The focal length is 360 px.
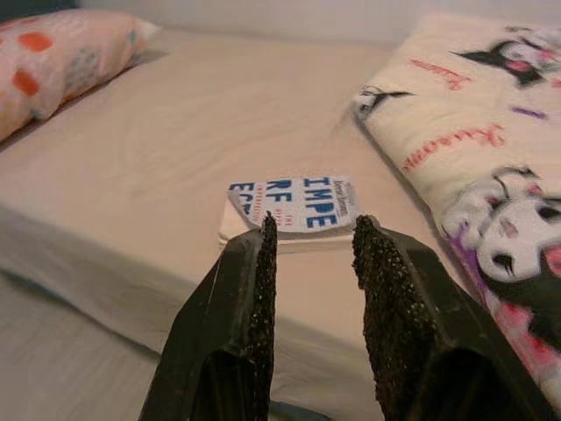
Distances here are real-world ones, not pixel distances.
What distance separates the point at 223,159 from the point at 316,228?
27.4 cm

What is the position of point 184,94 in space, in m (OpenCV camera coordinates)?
(-0.232, -0.279, 0.891)

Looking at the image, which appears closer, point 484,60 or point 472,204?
point 472,204

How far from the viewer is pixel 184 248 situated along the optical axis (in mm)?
521

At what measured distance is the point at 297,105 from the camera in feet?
2.611

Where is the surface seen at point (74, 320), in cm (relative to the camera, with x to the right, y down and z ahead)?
(-54.4, 30.4, 95.9)

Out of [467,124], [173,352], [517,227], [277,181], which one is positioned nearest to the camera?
[173,352]

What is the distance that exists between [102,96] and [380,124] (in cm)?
72.3

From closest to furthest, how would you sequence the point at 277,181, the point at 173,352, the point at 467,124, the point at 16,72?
the point at 173,352, the point at 467,124, the point at 277,181, the point at 16,72

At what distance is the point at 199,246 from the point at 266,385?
46.0cm

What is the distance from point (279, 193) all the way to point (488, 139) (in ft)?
0.974

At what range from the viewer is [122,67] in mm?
951

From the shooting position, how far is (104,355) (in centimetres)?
87.8

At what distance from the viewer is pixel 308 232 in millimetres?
479

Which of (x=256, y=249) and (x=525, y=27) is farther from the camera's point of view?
(x=525, y=27)

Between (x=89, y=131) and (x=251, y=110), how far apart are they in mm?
366

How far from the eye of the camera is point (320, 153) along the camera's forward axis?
0.645 m

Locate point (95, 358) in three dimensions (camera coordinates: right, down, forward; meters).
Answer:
(-0.446, 0.370, 0.876)

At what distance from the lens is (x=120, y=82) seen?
98.5 cm

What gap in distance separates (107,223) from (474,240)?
52.4 centimetres

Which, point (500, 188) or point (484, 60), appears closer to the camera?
point (500, 188)

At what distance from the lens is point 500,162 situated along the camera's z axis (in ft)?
1.378

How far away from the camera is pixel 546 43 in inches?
30.16
